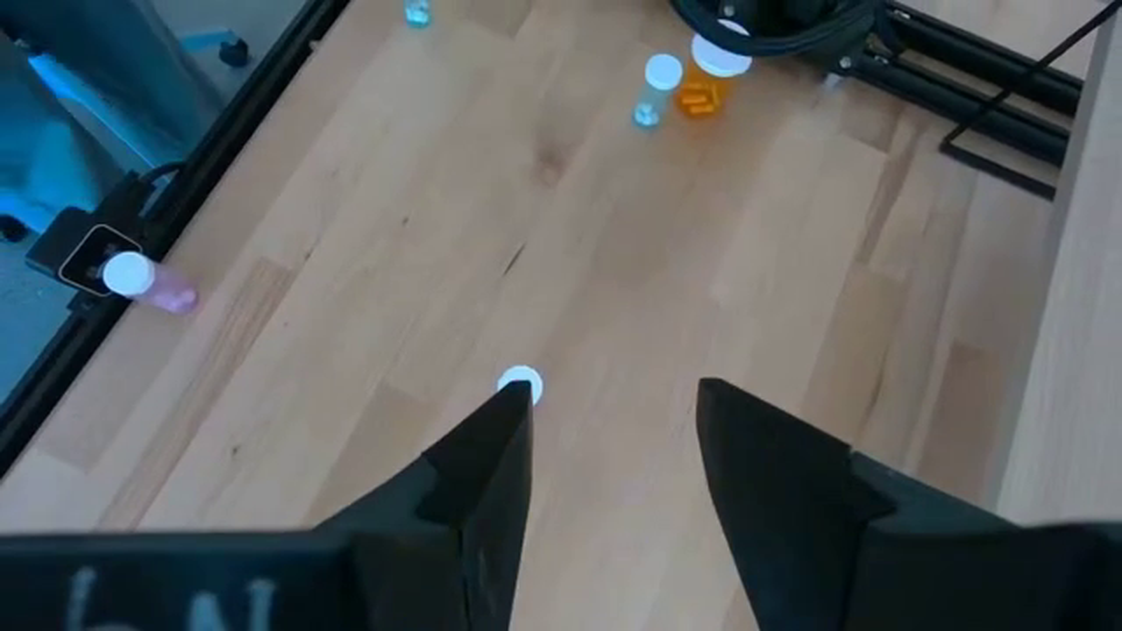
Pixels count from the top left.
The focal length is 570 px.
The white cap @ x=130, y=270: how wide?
Approx. 30 millimeters.
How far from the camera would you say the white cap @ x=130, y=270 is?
Approx. 351 millimeters.
